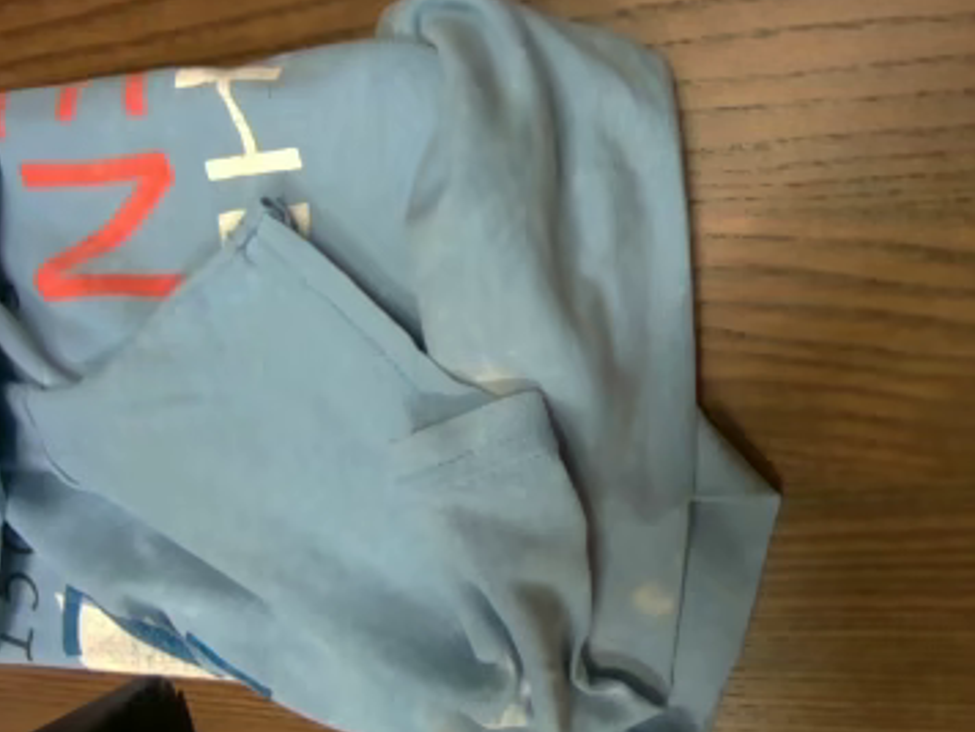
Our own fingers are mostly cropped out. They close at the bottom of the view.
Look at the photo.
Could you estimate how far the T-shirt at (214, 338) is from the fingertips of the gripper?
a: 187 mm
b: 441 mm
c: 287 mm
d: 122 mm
a
